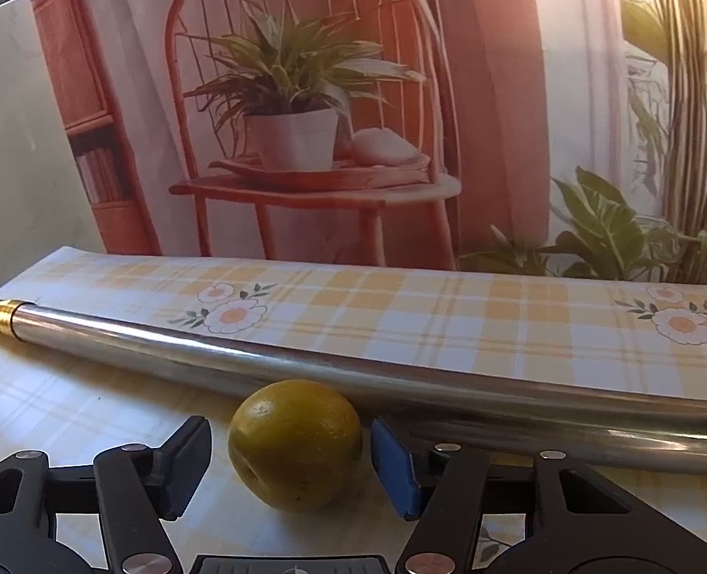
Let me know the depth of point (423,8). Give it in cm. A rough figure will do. About 47 cm.
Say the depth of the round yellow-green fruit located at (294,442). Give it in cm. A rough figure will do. About 15 cm.
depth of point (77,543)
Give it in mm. About 143 mm.
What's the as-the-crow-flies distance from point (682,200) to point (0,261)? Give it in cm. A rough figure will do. About 142 cm.
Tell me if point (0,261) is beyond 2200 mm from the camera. No.
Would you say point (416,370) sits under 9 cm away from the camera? No.
